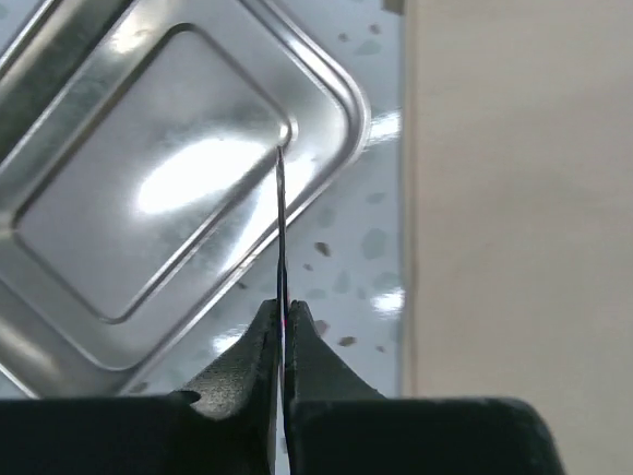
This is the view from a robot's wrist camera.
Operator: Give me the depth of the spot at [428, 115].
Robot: 232mm
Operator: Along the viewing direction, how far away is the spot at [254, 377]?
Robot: 83mm
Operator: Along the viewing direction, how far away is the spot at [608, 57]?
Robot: 223mm
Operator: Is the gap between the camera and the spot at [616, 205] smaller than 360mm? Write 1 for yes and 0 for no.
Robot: 1
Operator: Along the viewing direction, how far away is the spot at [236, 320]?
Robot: 261mm
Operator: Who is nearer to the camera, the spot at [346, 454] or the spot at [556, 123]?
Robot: the spot at [346, 454]
